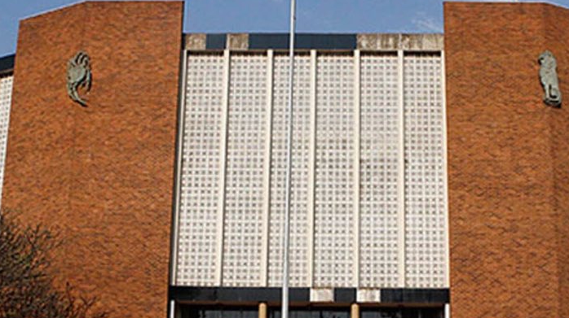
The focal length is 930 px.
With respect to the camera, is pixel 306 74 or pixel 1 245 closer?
pixel 1 245

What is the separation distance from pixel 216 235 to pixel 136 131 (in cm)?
495

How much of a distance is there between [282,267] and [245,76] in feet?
25.3

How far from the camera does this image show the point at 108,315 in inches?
1313

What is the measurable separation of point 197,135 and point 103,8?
6.36 meters

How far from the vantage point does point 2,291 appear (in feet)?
99.4

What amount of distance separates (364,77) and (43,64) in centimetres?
1269

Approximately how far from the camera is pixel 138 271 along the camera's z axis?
33.8 meters

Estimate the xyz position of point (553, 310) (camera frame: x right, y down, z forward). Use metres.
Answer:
(9.41, 5.30, 32.27)

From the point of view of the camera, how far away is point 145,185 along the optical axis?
34593mm

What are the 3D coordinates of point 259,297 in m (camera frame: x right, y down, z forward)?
(-0.91, 5.08, 34.01)

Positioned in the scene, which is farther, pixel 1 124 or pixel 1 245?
pixel 1 124

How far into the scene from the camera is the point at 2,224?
1234 inches

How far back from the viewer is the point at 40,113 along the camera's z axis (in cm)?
3645

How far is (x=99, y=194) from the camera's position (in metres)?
34.6

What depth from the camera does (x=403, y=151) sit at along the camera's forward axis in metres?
34.9

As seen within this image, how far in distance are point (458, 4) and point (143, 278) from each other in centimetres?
1578

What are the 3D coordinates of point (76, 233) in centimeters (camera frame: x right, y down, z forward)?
(-765, 273, 3427)

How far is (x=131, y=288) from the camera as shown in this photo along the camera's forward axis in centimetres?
3365

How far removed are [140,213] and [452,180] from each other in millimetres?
11534
